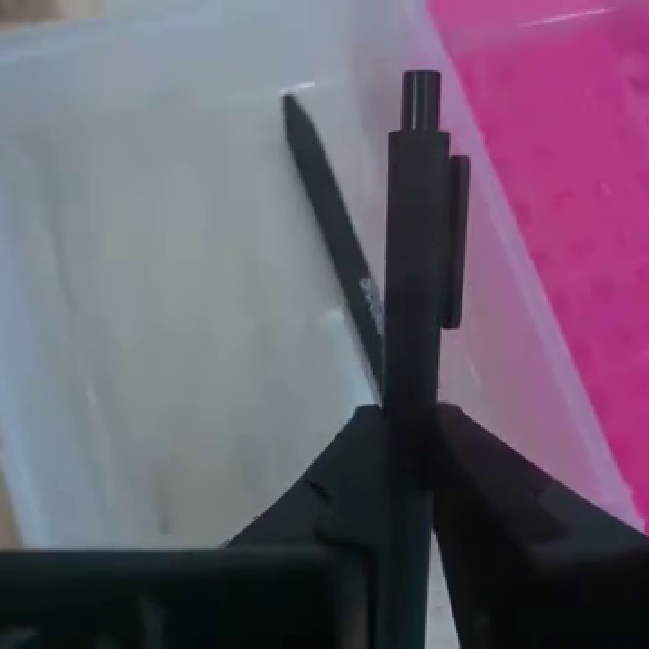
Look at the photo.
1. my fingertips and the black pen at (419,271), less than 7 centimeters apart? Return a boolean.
True
